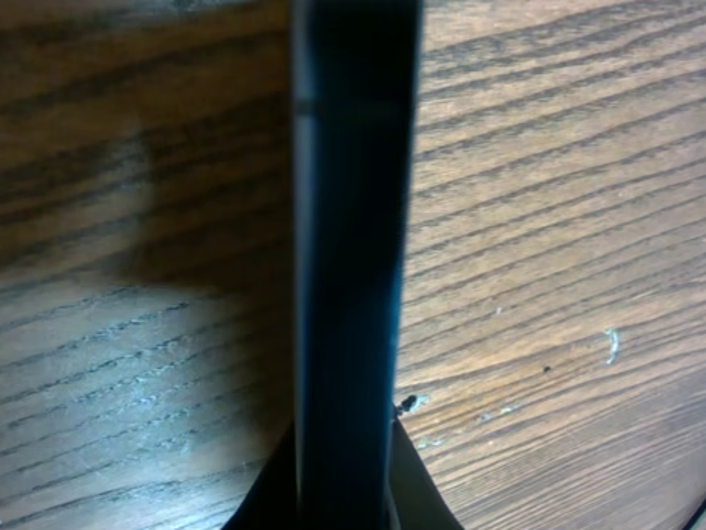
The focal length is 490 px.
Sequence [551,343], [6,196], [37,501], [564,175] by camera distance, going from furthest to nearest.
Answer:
1. [551,343]
2. [564,175]
3. [37,501]
4. [6,196]

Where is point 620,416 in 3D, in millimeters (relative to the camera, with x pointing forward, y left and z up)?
(211, -111, -63)

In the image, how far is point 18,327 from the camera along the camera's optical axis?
3.50 inches

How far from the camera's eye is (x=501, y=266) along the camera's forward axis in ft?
0.464

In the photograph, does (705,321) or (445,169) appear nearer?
(445,169)

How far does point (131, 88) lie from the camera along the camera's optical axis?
0.269ft

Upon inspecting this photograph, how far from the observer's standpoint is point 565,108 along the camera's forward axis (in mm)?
128

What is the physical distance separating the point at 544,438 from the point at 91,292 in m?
0.169

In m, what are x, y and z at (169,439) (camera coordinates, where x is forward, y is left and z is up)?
(0.114, 0.044, -0.041)

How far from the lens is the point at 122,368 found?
0.332 ft

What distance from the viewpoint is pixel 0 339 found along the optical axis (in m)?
0.088

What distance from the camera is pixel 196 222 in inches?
3.78

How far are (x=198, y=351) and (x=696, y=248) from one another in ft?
0.578

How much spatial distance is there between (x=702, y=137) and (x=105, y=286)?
17.5cm

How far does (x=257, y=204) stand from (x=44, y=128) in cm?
3.9

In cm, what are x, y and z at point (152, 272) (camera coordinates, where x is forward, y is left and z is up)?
(9.6, 4.0, -0.2)

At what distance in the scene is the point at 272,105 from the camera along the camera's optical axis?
9.3cm

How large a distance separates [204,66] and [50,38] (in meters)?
0.024

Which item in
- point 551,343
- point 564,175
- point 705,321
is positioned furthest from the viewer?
point 705,321

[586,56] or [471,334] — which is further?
[471,334]

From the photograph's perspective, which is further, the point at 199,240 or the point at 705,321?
the point at 705,321

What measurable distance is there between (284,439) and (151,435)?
4.6 cm

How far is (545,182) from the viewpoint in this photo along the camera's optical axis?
136 millimetres
